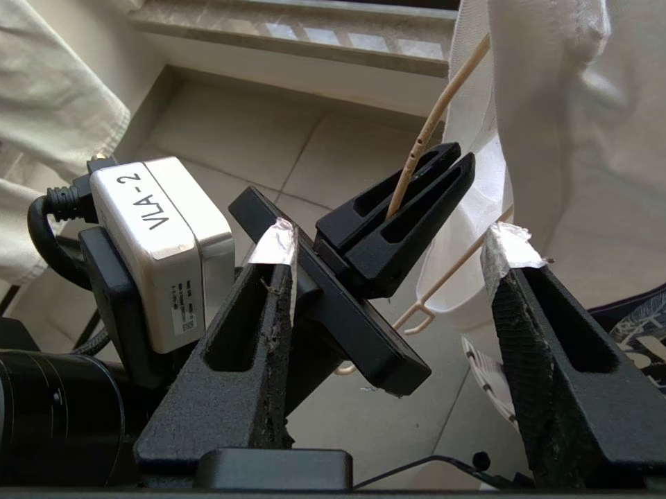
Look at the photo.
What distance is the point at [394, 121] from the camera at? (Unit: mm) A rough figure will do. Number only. 1060
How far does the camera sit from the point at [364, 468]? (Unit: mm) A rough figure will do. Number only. 859
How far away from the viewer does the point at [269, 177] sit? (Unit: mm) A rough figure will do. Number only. 1202
